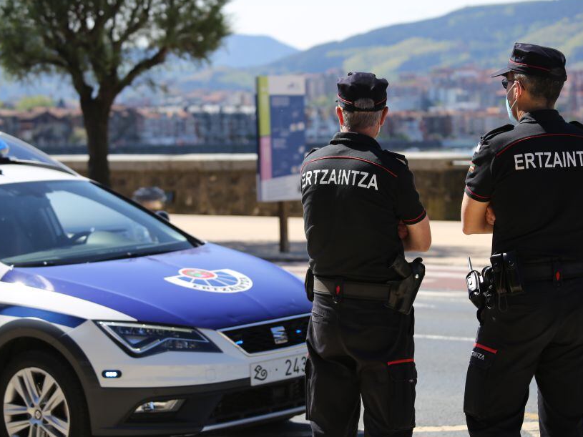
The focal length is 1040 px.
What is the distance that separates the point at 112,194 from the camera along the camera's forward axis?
280 inches

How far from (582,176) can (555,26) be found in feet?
231

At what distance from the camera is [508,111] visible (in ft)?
13.8

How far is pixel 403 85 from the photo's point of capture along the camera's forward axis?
67917 millimetres

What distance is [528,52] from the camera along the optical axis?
3991 millimetres

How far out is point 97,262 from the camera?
230 inches

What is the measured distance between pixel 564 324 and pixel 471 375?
0.40 meters

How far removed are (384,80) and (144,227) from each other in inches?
119

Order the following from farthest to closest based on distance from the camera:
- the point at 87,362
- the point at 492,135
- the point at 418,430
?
the point at 418,430
the point at 87,362
the point at 492,135

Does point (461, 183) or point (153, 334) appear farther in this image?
point (461, 183)

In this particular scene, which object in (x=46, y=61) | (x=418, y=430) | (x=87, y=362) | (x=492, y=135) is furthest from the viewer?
(x=46, y=61)

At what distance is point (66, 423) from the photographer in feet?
16.8

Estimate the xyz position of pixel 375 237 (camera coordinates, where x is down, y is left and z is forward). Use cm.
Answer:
(7, -32, 399)

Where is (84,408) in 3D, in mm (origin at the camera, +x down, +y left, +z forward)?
(914, 997, 5053)

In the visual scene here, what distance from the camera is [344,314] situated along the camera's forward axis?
400 centimetres

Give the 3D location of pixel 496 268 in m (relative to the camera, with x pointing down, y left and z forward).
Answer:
(0.19, -0.77, 3.93)

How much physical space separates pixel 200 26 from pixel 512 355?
1545 centimetres

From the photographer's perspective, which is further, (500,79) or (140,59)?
(140,59)

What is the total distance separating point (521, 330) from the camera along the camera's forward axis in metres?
3.93

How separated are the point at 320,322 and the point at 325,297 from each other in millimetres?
101

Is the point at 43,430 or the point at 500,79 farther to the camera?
the point at 43,430

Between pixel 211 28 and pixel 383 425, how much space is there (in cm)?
1552

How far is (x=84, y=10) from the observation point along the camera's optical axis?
1804 cm
